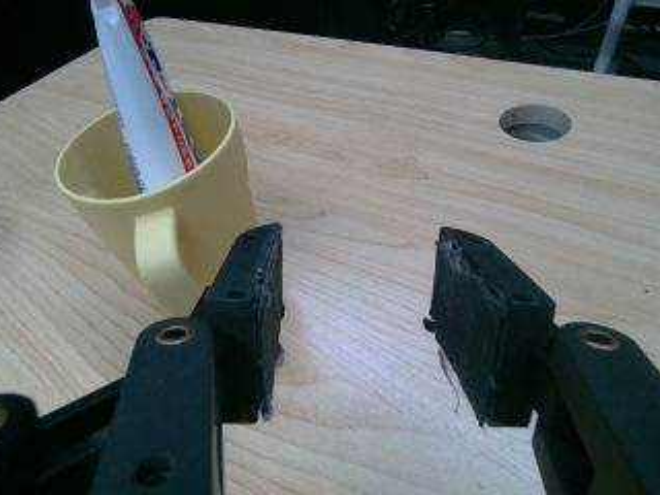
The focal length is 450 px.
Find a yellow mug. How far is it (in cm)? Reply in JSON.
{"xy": [170, 229], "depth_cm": 17.8}
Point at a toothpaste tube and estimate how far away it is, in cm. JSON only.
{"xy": [161, 149], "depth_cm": 20.0}
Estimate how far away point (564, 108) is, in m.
0.34
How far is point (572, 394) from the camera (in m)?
0.06
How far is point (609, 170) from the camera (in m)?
0.29
